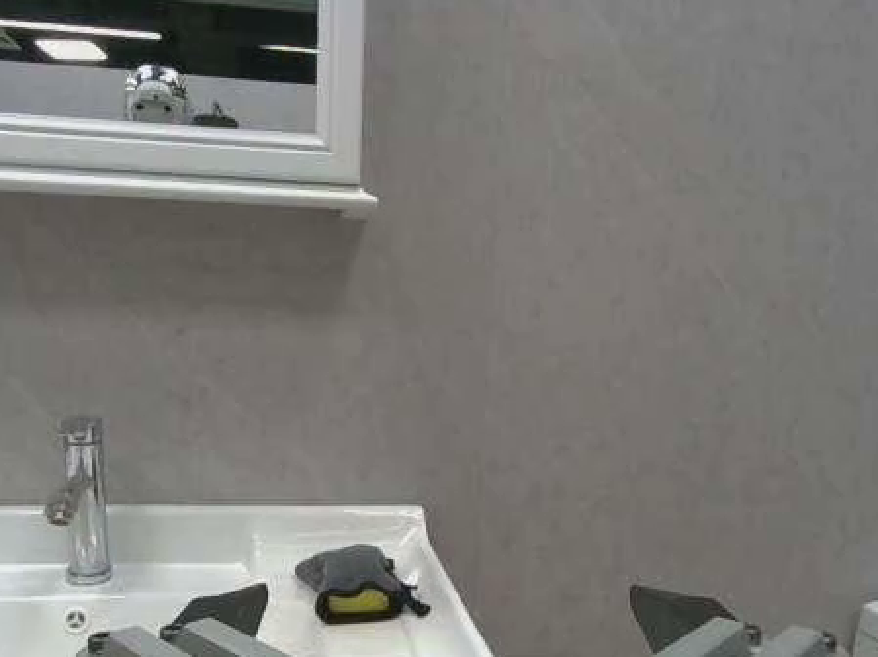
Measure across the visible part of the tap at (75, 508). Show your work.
True size ~ 19.4 cm
Edge pixels: (69, 419), (81, 583)
Size in the image = sqrt((81 - 69)**2 + (583 - 419)**2) = 164 px
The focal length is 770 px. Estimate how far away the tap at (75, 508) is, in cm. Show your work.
Distance from the camera = focal length * true size / size in the image = 770 * 19.4 / 164 = 91.1 cm
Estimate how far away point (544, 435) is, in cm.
103.4
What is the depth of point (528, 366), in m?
1.014
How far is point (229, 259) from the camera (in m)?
0.927
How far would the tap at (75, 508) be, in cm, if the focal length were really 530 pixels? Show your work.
Distance from the camera = focal length * true size / size in the image = 530 * 19.4 / 164 = 62.7 cm
